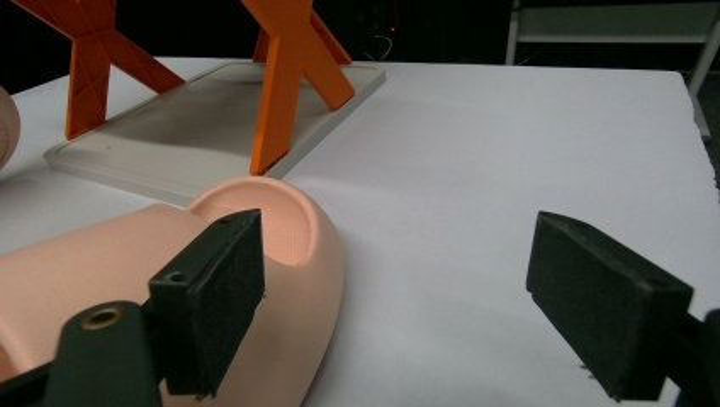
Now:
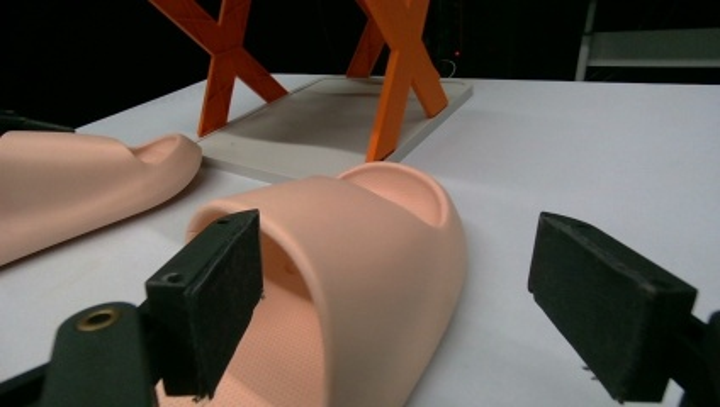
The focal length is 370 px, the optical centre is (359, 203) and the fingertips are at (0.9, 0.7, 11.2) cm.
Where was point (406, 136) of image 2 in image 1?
[303, 134]
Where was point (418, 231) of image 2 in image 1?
[271, 273]
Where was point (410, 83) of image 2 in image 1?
[300, 74]
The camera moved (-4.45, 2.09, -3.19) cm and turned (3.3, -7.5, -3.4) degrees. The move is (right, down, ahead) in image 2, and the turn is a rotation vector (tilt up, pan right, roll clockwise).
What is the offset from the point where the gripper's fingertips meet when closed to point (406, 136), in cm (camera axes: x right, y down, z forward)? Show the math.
Match in image 1: (303, 134)
Lens distortion: small
Corrected for the turn = (303, 134) rotated by (-3.3, 7.5, 3.4) degrees = (356, 155)
Disparity in x = 356 − 406 = -50 px
Pixels from centre = 356 − 359 = -3 px
Depth = (focal length × move right − pixels from centre × move ahead) / disparity = (370 × (-4.45) − (-3) × (-3.19)) / (-50) = (-1646.5 − 9.57) / (-50) = -1656.07 / (-50) = 33.1 cm
Right of the camera = (x − centre x) × depth / focal length = (406 − 359) × 33.1 / 370 = 4.2 cm
Down from the camera = (y − centre y) × depth / focal length = (136 − 203) × 33.1 / 370 = -6.0 cm
Offset = (right, down, depth) − fingertips = (4.2, -6.0, 33.1) − (0.9, 0.7, 11.2) = (3.3, -6.7, 21.9) cm
Between the fingers? no
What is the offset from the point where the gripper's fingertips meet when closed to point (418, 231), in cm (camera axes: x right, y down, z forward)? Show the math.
Match in image 1: (271, 273)
Lens distortion: small
Corrected for the turn = (271, 273) rotated by (-3.3, 7.5, 3.4) degrees = (316, 290)
Disparity in x = 316 − 418 = -102 px
Pixels from centre = 316 − 359 = -43 px
Depth = (focal length × move right − pixels from centre × move ahead) / disparity = (370 × (-4.45) − (-43) × (-3.19)) / (-102) = (-1646.5 − 137.17) / (-102) = -1783.67 / (-102) = 17.5 cm
Right of the camera = (x − centre x) × depth / focal length = (418 − 359) × 17.5 / 370 = 2.8 cm
Down from the camera = (y − centre y) × depth / focal length = (231 − 203) × 17.5 / 370 = 1.3 cm
Offset = (right, down, depth) − fingertips = (2.8, 1.3, 17.5) − (0.9, 0.7, 11.2) = (1.9, 0.6, 6.3) cm
Between the fingers? no
